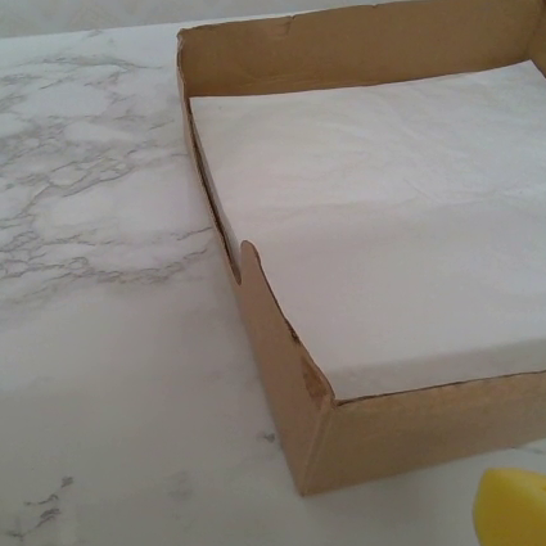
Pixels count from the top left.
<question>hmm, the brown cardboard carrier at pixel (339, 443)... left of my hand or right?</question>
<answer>Confirmed: right.</answer>
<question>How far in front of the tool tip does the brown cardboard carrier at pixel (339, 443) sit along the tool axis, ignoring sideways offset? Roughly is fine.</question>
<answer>3cm ahead.</answer>
